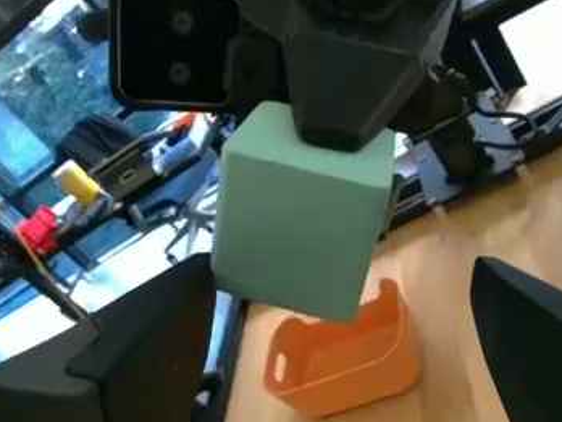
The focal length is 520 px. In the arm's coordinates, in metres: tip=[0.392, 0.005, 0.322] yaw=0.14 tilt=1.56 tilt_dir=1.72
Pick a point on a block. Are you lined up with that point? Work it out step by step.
Block: at (304, 215)
Going straight down, the gripper lands at: (347, 278)
Offset right in the picture: about 0.004 m
Offset up in the picture: about -0.009 m (measured in the arm's xy plane; from this camera angle, the point appears above the landing spot)
Picture right, in the arm's axes = (cos(yaw), sin(yaw)) = (cos(0.14), sin(0.14)) = (0.990, 0.140)
Picture up, in the arm's axes = (-sin(yaw), cos(yaw)) = (-0.140, 0.990)
Move = offset right * picture right + offset up * picture up = 0.004 * (0.990, 0.140) + (-0.009) * (-0.140, 0.990) = (0.005, -0.008) m
New position = tip + move = (0.392, 0.005) + (0.005, -0.008) = (0.397, -0.003) m
Length of the move = sqrt(0.005^2 + (-0.008)^2) = 0.009 m
Lined up (within 0.02 m)? 0.009 < 0.02, so yes
